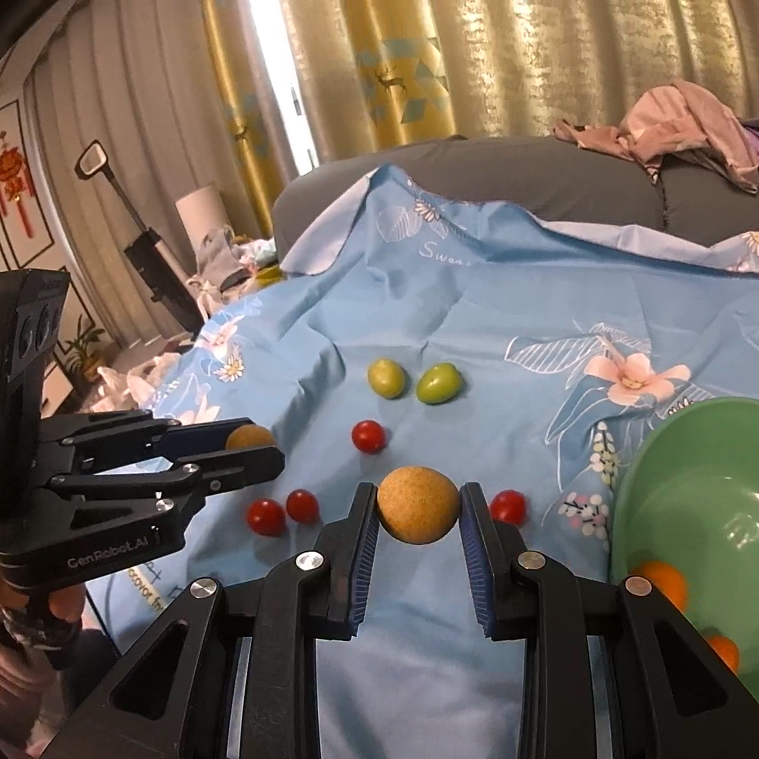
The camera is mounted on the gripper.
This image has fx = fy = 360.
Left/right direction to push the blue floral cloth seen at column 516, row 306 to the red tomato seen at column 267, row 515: left.
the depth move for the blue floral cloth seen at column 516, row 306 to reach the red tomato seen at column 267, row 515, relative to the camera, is closer
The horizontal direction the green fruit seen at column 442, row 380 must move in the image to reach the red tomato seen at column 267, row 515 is left.
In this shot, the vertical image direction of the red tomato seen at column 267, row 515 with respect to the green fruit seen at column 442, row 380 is down.
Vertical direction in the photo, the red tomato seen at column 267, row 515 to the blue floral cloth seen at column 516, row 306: up.
